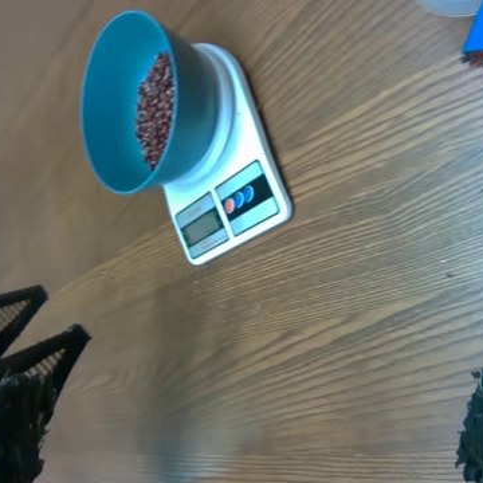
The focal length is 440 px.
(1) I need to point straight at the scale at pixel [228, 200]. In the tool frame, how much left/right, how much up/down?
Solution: Left: 0.036 m, down: 0.076 m
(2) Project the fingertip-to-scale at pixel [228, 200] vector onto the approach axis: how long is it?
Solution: About 0.346 m
